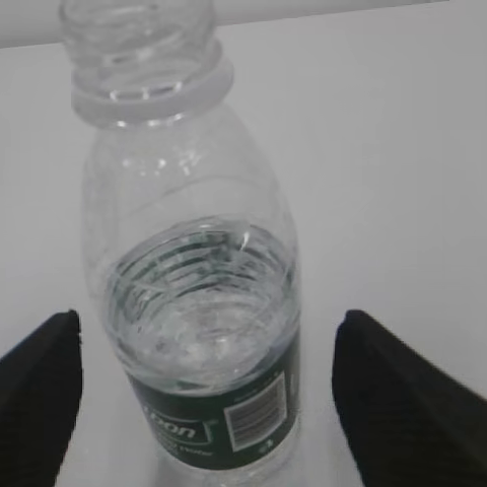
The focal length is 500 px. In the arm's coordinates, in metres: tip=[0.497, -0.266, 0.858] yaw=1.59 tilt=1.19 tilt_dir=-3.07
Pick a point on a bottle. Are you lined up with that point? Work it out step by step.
Bottle: at (195, 202)
Spot straight below the gripper: (207, 345)
Offset right in the image ≈ -0.017 m
Offset up in the image ≈ 0.161 m
Image right, in the arm's axes = (cos(yaw), sin(yaw)) = (cos(1.59), sin(1.59)) = (-0.019, 1.000)
Image up, in the arm's axes = (-sin(yaw), cos(yaw)) = (-1.000, -0.019)
Move = offset right × image right + offset up × image up = -0.017 × (-0.019, 1.000) + 0.161 × (-1.000, -0.019) = (-0.161, -0.020) m
Target = tip + move = (0.497, -0.266) + (-0.161, -0.020) = (0.336, -0.286) m
Length of the move = √((-0.161)² + (-0.020)²) = 0.162 m
Lined up (within 0.02 m)? 0.162 ≥ 0.02, so no
